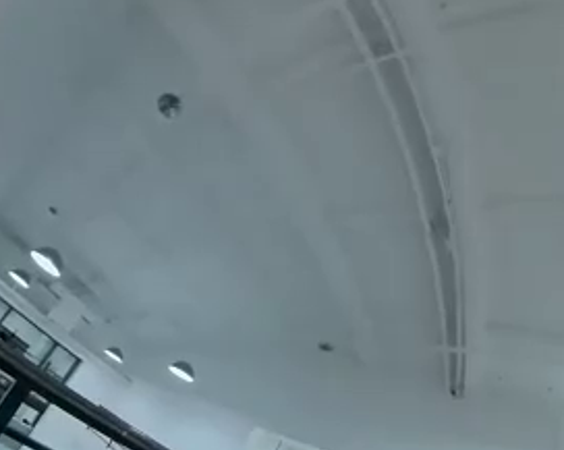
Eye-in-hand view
Prompt: How far is the spot at pixel [318, 415] to the spot at pixel [305, 370]? [metres] Format: JSON
Response: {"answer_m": 0.73}

Prompt: hey which is further back, the spot at pixel [94, 46] or the spot at pixel [34, 293]
Format: JSON
Response: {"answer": "spot at pixel [34, 293]"}

Prompt: What is the depth value of the spot at pixel [65, 422]? [metres] Format: JSON
Response: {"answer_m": 4.68}

Prompt: quick check: the spot at pixel [305, 370] or the spot at pixel [156, 71] closer to cam? Format: JSON
Response: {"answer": "spot at pixel [156, 71]"}

Prompt: More than 2 meters between the camera and the spot at pixel [318, 415]? Format: JSON
Response: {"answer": true}

Prompt: Estimate, in the real 3D scene, the distance from the spot at pixel [469, 347] to the spot at pixel [34, 293]. [metres] Format: JSON
Response: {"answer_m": 6.95}

